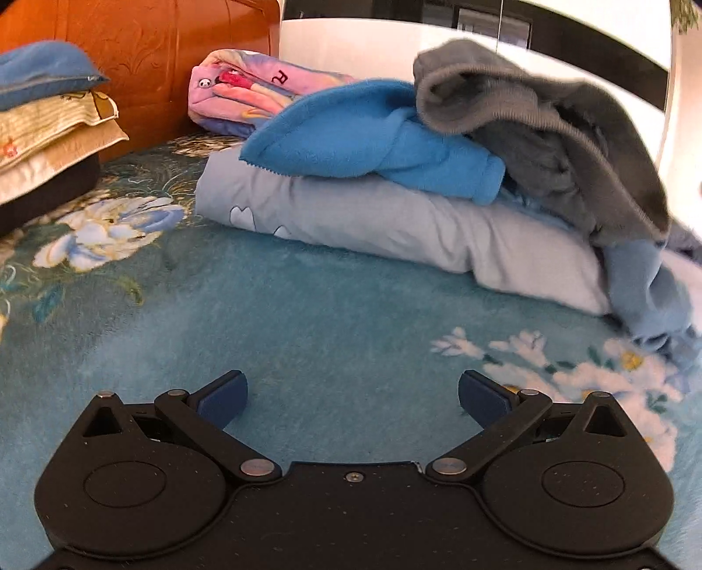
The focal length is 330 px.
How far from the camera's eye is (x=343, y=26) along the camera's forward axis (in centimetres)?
118.6

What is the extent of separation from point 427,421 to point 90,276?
27.4 centimetres

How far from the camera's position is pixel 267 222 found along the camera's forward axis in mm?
252

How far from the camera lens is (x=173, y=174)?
0.442 meters

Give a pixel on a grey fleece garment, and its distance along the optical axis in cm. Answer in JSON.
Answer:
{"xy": [549, 132], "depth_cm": 16.4}

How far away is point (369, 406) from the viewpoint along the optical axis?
0.150m

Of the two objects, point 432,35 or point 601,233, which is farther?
point 432,35

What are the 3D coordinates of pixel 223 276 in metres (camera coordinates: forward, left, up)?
(0.226, 0.097, 0.012)

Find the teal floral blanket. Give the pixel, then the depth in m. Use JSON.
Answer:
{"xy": [307, 316], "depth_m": 0.201}

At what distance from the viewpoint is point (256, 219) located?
0.254 m

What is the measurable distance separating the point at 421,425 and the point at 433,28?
5.389 ft

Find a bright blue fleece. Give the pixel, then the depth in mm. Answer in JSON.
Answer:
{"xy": [373, 140], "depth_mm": 208}

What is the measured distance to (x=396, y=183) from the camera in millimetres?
236

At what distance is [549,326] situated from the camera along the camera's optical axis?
0.717 ft

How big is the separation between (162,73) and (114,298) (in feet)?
2.508

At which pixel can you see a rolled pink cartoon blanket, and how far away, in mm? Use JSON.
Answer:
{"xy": [246, 101], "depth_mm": 688}

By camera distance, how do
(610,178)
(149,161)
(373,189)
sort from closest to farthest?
(610,178)
(373,189)
(149,161)

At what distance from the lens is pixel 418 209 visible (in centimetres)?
23.5

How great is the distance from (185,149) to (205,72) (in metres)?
0.301

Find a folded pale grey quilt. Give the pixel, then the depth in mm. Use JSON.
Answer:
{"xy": [373, 219], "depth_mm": 241}

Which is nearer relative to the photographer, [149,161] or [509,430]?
[509,430]

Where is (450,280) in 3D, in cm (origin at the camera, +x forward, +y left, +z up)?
(25.5, -7.5, 1.0)
